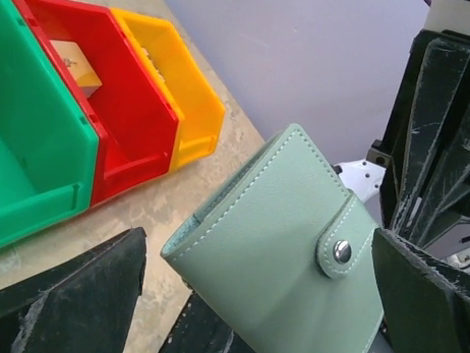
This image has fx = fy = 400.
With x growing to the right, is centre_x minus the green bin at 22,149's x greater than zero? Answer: Yes
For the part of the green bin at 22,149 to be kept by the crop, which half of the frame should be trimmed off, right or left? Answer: Right
